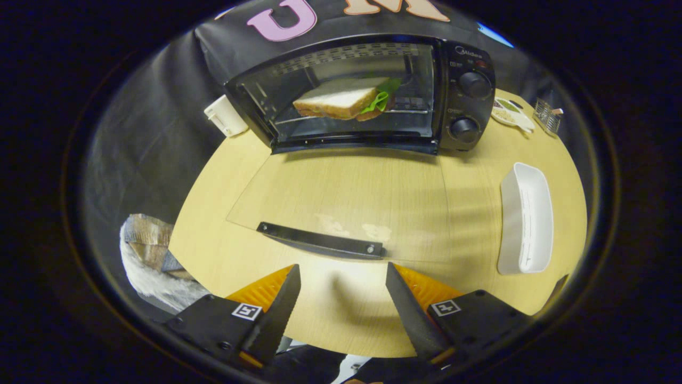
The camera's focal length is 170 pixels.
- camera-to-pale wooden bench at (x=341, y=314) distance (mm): 164
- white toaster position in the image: Can't see any white toaster
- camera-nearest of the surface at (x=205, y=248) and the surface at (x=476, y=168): surface at (x=476, y=168)
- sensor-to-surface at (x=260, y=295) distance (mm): 87
